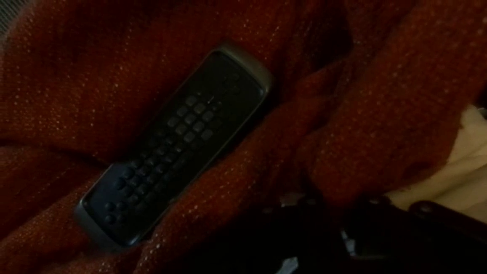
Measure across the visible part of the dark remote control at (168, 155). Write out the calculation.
Physical size ≈ 15.2 cm
Endpoints: (93, 240), (255, 59)
Apparent size = √((255 − 93)² + (240 − 59)²) = 243 px
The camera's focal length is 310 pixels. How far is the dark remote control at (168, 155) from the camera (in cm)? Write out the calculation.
Depth = focal length × physical size / apparent size = 310 × 15.2 / 243 = 19.4 cm
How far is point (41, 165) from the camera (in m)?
0.20
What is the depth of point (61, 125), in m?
0.18
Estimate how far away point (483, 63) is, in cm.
11.1
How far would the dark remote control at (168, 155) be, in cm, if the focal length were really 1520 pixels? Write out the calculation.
Depth = focal length × physical size / apparent size = 1520 × 15.2 / 243 = 95.1 cm
